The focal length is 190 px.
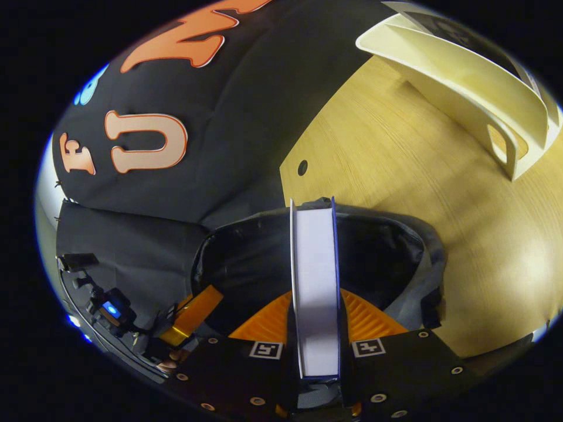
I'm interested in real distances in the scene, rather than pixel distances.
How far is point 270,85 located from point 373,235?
1.629 feet

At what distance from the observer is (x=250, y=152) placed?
0.653m

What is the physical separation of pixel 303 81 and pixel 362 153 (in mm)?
305

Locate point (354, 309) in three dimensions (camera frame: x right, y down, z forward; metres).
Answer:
(0.045, 0.073, 0.100)

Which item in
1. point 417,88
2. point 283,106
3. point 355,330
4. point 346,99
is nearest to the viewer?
point 355,330

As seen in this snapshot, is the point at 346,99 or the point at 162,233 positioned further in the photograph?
the point at 162,233

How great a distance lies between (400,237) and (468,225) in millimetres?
108

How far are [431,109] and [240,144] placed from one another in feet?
1.869

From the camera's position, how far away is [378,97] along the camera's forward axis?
318mm

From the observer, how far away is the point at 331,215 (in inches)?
5.52

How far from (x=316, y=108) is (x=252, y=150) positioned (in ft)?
0.916

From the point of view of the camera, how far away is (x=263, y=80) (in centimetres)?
39.0

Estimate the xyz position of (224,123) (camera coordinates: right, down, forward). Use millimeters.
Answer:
(-183, -301, 502)

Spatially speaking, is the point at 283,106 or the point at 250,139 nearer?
the point at 283,106

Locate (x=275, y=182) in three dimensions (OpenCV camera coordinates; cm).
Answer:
(-3.0, -14.8, 85.7)

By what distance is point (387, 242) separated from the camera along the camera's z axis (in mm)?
244

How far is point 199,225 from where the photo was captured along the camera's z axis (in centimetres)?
94.4

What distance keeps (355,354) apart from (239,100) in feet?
1.945

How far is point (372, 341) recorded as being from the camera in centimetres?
5.8

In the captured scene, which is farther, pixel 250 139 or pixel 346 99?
pixel 250 139

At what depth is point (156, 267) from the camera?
2.424 feet

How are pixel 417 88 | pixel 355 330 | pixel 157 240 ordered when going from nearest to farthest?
1. pixel 355 330
2. pixel 417 88
3. pixel 157 240

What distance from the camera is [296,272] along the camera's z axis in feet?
0.429
